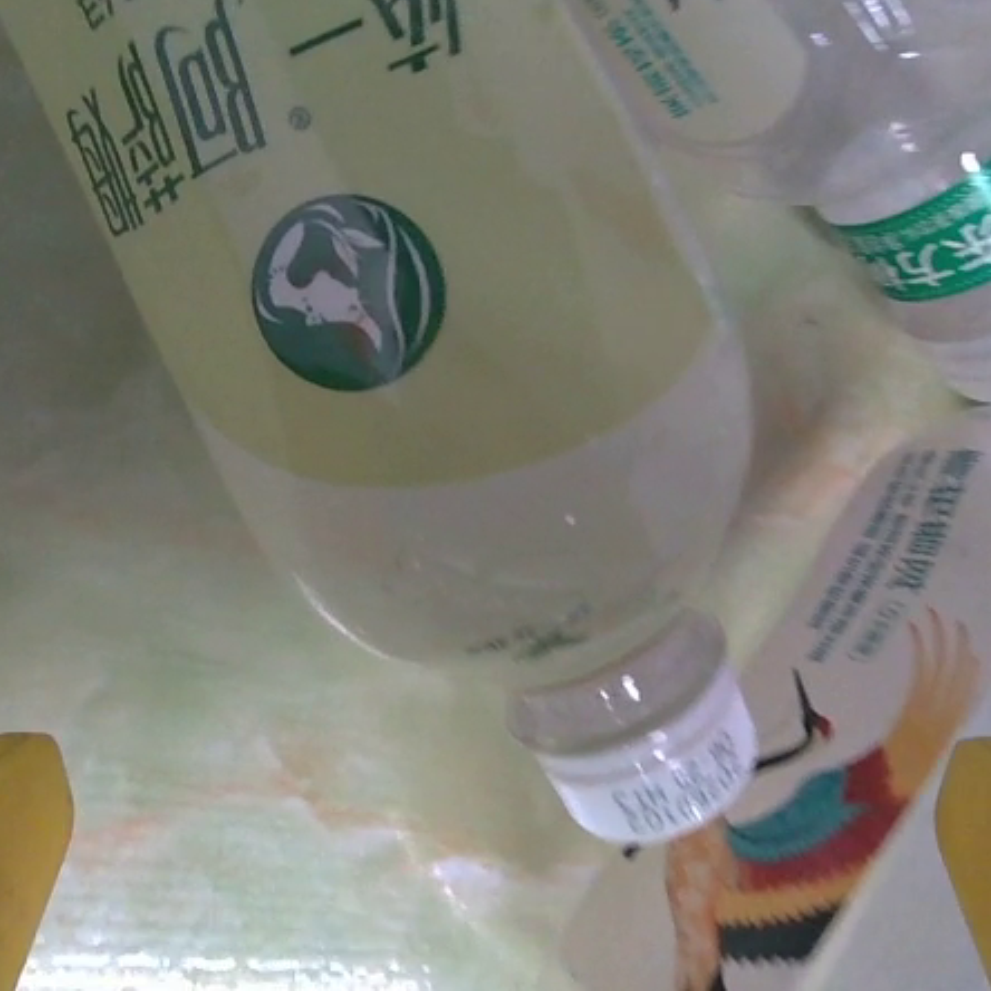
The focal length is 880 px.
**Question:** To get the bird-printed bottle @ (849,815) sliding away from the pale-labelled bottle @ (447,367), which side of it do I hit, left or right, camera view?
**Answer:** left

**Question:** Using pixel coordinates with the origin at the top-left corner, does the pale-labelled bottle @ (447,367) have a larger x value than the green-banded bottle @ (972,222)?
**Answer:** no

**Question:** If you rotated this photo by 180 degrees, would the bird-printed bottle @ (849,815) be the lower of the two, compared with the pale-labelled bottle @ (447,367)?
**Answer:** no

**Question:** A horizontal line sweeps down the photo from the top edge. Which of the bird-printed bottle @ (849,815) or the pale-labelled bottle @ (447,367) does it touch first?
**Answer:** the pale-labelled bottle

